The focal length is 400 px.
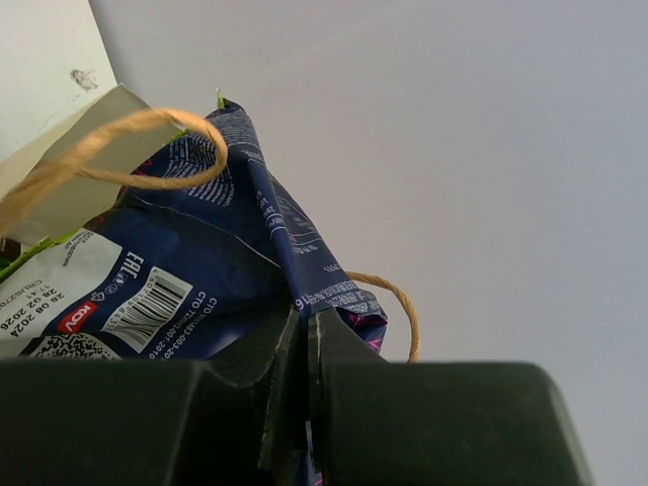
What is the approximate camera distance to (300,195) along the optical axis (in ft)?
1.565

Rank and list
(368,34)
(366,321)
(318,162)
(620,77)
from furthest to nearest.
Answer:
(318,162) → (368,34) → (620,77) → (366,321)

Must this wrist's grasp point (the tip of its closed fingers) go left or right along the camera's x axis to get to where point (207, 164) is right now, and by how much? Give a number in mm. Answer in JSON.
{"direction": "left", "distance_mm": 43}

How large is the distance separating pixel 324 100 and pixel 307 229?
332 millimetres

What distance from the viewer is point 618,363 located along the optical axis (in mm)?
388

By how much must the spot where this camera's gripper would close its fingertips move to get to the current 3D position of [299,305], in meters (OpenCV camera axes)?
(-0.001, 0.000, -0.032)

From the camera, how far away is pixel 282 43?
0.444m

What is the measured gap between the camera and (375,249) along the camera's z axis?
455mm

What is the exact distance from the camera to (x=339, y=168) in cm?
45.1

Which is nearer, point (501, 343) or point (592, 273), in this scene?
point (592, 273)

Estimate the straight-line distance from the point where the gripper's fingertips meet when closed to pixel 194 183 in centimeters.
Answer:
6.3

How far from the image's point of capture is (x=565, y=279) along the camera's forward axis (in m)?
0.389

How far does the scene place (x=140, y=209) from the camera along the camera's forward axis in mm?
165

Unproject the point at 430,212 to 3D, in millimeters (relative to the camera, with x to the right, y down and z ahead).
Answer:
(114, -39, 423)

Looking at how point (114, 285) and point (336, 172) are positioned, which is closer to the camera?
point (114, 285)

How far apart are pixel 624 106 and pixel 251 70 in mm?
380

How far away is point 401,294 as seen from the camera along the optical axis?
0.450m

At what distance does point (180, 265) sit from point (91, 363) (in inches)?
4.89

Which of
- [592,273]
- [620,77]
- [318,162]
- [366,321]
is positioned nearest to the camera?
[366,321]

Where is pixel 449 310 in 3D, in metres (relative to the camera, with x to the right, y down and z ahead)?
(0.138, 0.068, 0.437)

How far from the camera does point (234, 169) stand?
0.159 meters

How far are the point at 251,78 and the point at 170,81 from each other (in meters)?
0.122

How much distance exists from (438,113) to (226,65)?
262 millimetres

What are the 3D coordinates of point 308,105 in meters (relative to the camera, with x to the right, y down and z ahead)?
(-0.018, -0.162, 0.449)

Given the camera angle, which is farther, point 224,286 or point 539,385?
point 224,286

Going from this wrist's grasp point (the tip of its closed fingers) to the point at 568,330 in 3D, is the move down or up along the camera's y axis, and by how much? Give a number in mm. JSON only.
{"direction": "down", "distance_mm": 66}

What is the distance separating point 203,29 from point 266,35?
0.295 feet
